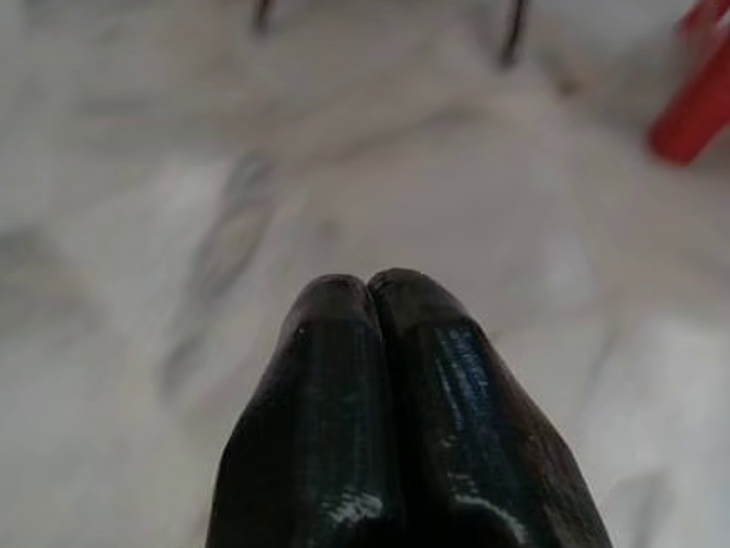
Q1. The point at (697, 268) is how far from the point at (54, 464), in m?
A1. 0.809m

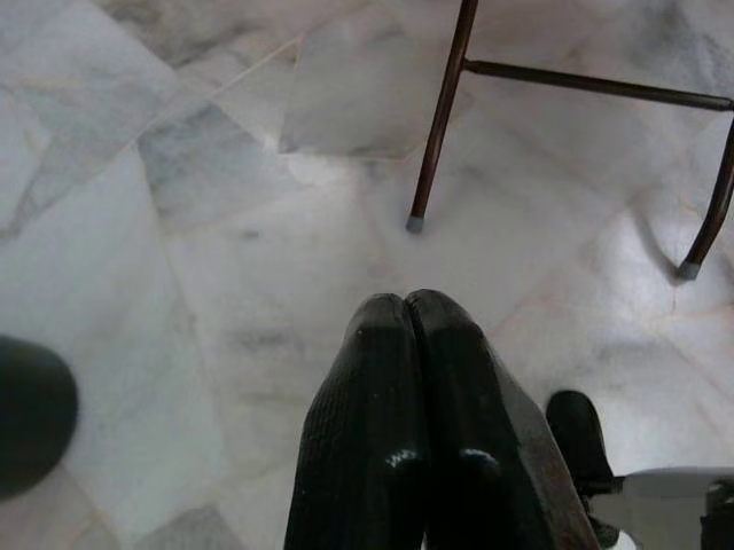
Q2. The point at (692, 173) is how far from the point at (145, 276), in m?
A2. 0.863m

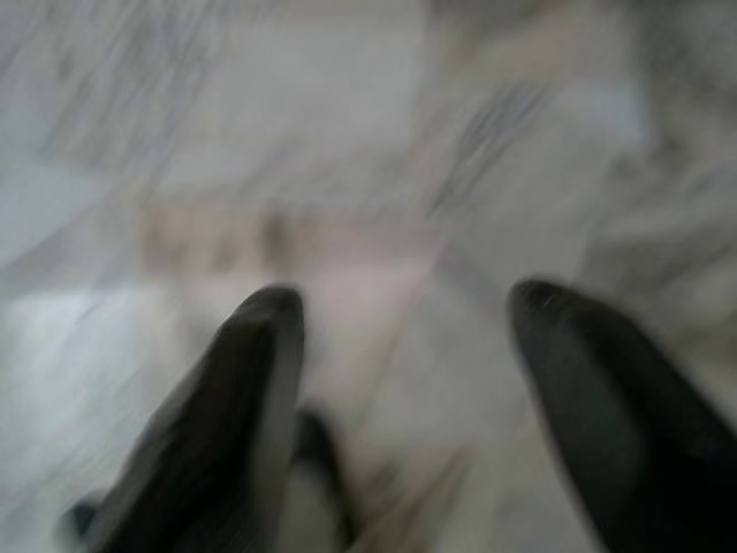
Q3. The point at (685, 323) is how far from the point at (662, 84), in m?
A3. 0.445m

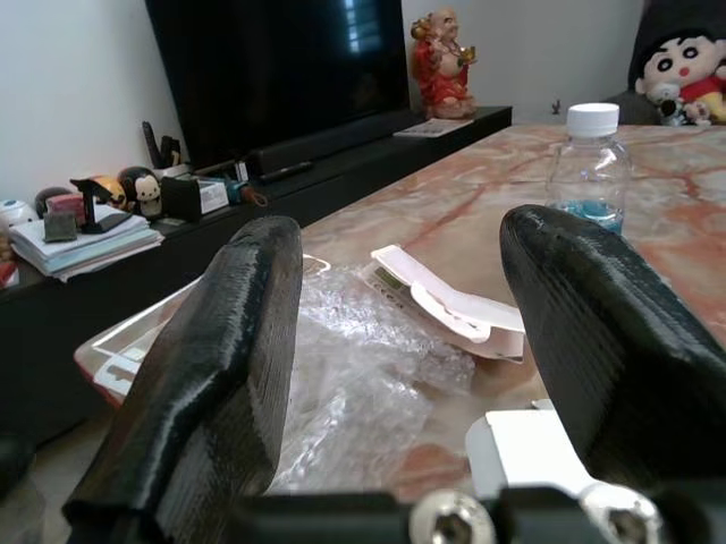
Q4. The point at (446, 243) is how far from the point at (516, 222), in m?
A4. 0.357m

